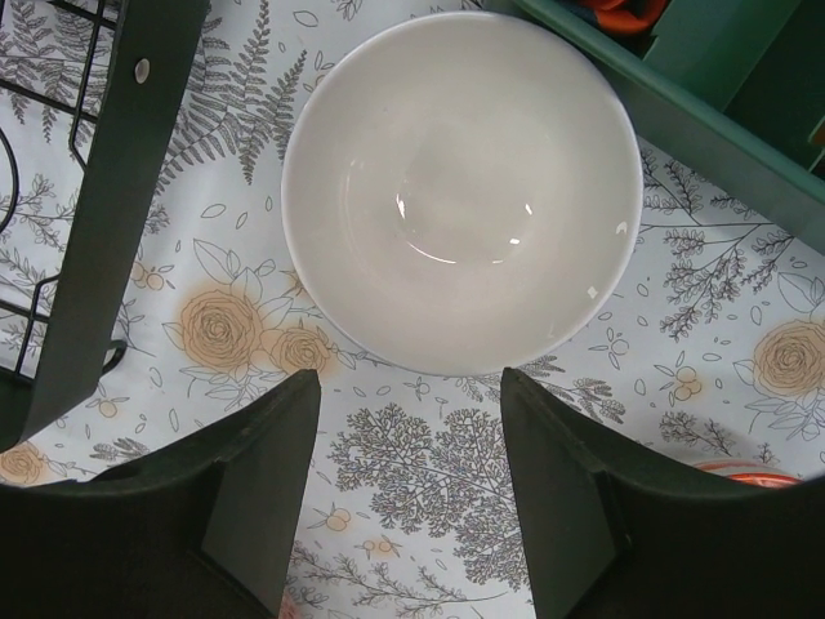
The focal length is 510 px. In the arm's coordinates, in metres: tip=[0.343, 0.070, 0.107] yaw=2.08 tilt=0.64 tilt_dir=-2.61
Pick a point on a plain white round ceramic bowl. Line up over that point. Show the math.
Plain white round ceramic bowl: pixel (462, 186)
Spot straight below the gripper: (411, 347)
Error right in the image: about 0.021 m
Error up in the image: about 0.056 m
Image right, in the arm's axes = (cos(yaw), sin(yaw)) = (cos(2.08), sin(2.08)) = (-0.487, 0.873)
Image up, in the arm's axes = (-sin(yaw), cos(yaw)) = (-0.873, -0.487)
Move = error right * image right + error up * image up = 0.021 * (-0.487, 0.873) + 0.056 * (-0.873, -0.487) = (-0.059, -0.009) m
Goal = tip + move = (0.343, 0.070) + (-0.059, -0.009) = (0.284, 0.061) m
Length of the move = sqrt((-0.059)^2 + (-0.009)^2) = 0.060 m
Already lined up (within 0.02 m)? 0.060 >= 0.02, so no
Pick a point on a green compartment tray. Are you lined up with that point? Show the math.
Green compartment tray: pixel (723, 84)
Spot straight below the gripper: (411, 347)
Error right in the image: about 0.128 m
Error up in the image: about 0.097 m
Image right, in the arm's axes = (cos(yaw), sin(yaw)) = (cos(2.08), sin(2.08)) = (-0.487, 0.873)
Image up, in the arm's axes = (-sin(yaw), cos(yaw)) = (-0.873, -0.487)
Move = error right * image right + error up * image up = 0.128 * (-0.487, 0.873) + 0.097 * (-0.873, -0.487) = (-0.147, 0.065) m
Goal = tip + move = (0.343, 0.070) + (-0.147, 0.065) = (0.196, 0.135) m
Length of the move = sqrt((-0.147)^2 + 0.065^2) = 0.161 m
Lined up (within 0.02 m)? 0.161 >= 0.02, so no
